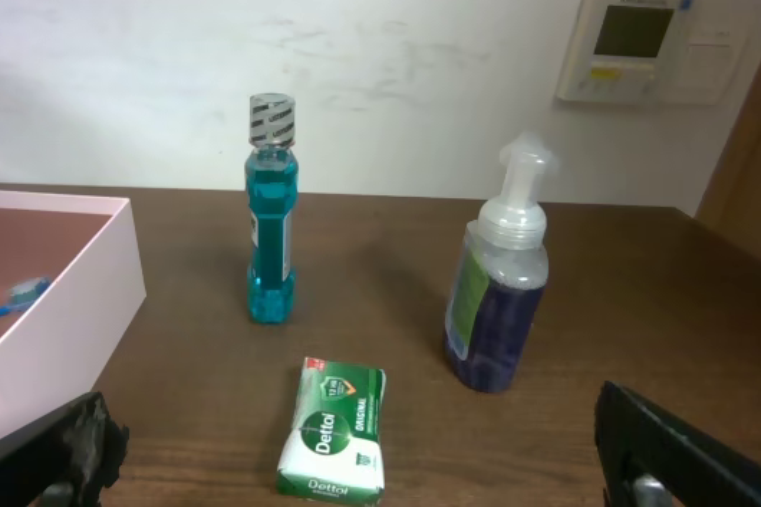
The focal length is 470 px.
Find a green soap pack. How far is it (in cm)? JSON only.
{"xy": [330, 464], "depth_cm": 24.2}
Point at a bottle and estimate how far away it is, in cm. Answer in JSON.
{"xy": [503, 272], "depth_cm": 29.4}
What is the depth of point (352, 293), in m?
0.432
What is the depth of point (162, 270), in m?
0.445
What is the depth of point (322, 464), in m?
0.242
